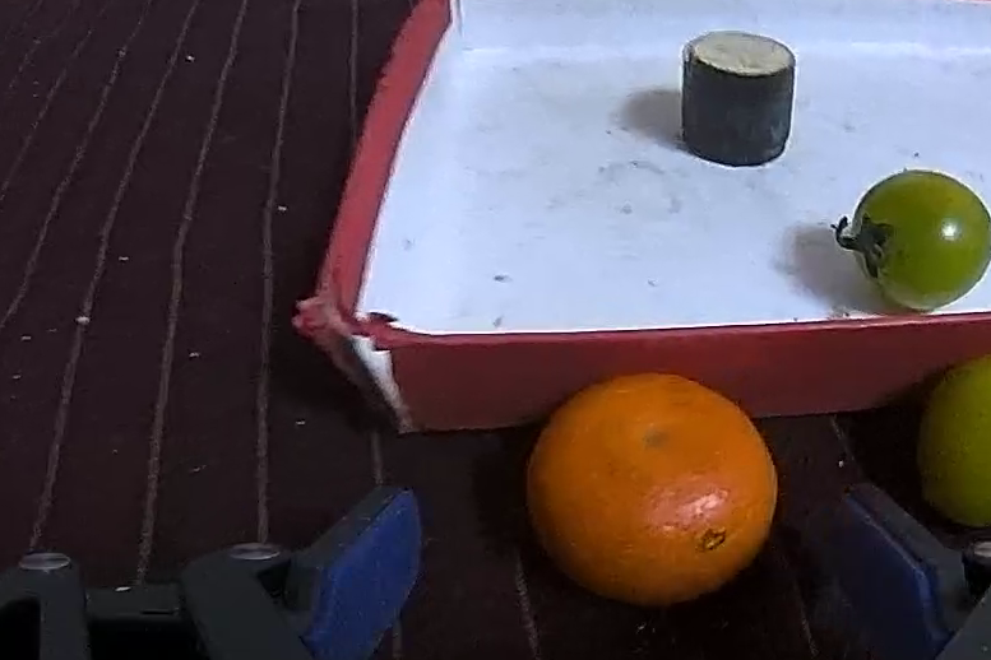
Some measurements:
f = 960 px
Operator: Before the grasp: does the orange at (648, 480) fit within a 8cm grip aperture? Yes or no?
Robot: Yes.
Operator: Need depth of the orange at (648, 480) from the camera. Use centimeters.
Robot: ~15.2cm.
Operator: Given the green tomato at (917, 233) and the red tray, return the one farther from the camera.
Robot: The red tray.
